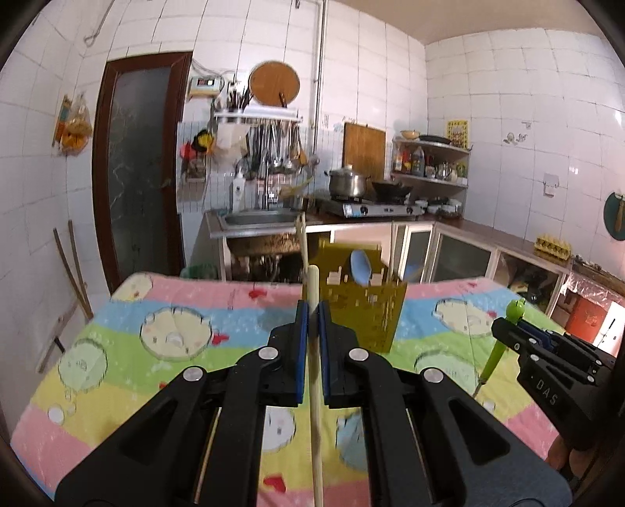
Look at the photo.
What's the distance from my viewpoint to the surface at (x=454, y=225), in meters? Estimated at 1.566 meters.
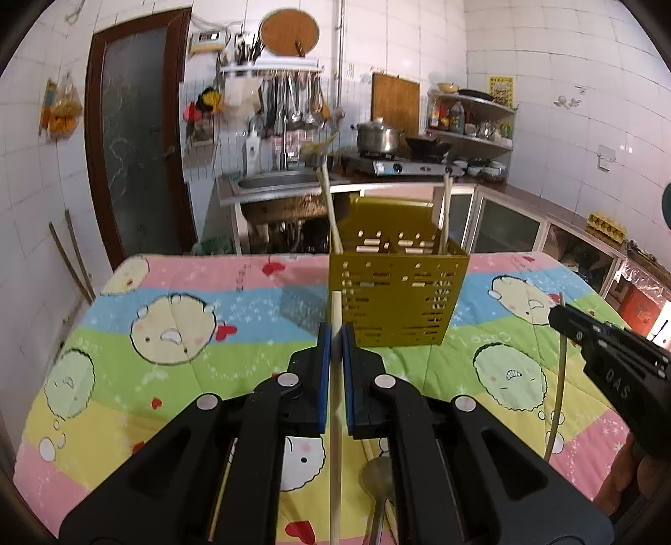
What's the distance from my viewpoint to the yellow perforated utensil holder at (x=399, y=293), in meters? Estimated at 0.270 meters.
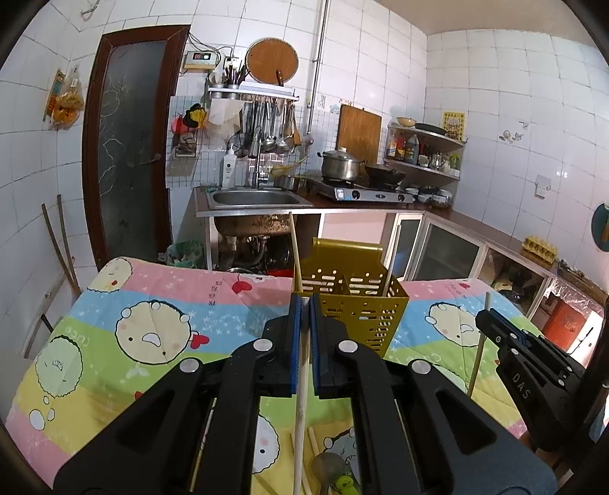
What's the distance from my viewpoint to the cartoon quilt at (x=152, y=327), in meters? Estimated at 0.309 meters.
